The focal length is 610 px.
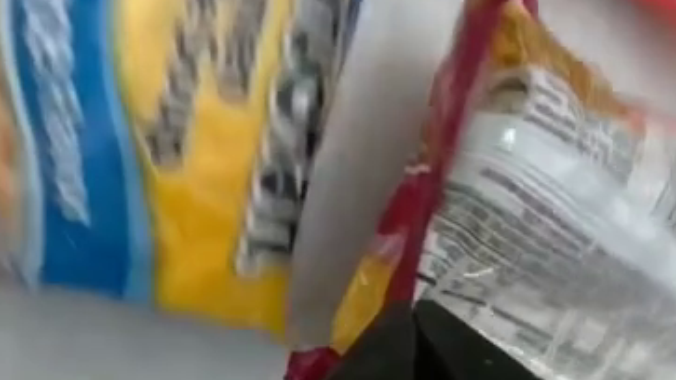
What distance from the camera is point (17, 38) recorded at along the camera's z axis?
0.332ft

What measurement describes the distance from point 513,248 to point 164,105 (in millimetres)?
69

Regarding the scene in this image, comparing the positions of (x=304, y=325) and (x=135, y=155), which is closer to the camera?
(x=135, y=155)

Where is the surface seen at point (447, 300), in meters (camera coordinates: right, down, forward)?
(0.020, 0.020, 0.109)

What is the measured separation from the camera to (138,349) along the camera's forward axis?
0.131 metres

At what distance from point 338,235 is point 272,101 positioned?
1.75 inches

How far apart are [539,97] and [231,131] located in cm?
5.7

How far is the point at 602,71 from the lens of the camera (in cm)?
18.1

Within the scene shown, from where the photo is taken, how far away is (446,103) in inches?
4.55

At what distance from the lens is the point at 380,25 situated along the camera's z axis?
0.159 meters

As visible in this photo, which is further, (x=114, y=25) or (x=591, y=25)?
(x=591, y=25)

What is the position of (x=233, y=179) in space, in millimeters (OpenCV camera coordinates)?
(-20, -2, 114)

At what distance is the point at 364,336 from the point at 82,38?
70 mm

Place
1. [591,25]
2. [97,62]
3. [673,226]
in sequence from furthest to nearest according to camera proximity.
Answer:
[591,25]
[673,226]
[97,62]

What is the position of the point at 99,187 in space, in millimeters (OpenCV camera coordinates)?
(-41, 0, 104)

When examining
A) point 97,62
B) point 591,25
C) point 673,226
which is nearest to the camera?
point 97,62

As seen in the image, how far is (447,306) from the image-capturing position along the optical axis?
0.359 feet

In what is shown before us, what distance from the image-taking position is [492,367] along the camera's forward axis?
75 millimetres

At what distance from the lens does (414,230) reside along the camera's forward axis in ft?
0.357

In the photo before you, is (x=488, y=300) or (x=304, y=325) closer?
(x=488, y=300)

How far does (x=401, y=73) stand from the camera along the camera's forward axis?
0.159 meters
